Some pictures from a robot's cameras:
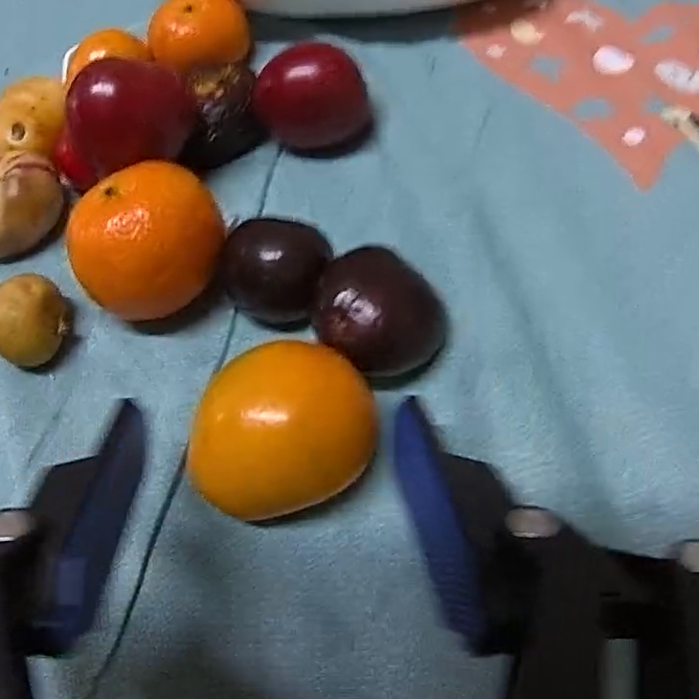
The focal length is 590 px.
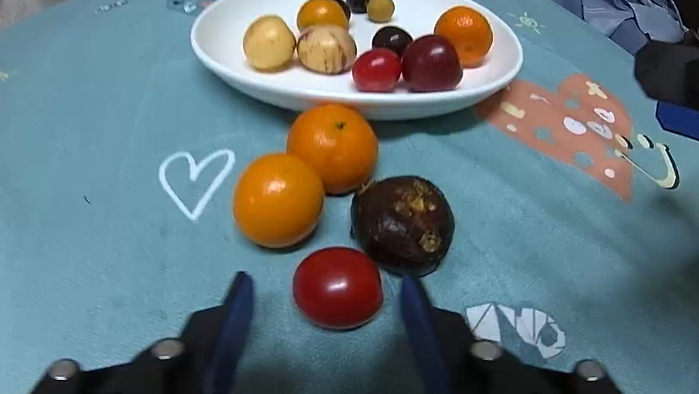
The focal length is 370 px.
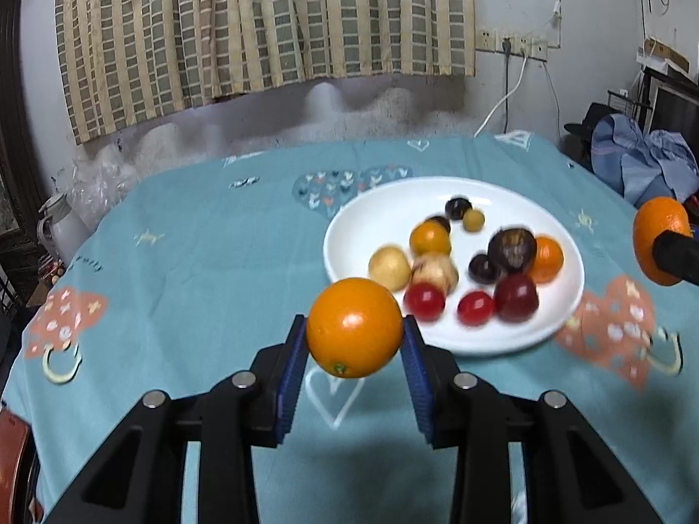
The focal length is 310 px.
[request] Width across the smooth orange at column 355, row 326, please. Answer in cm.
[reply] Roughly 3.5cm.
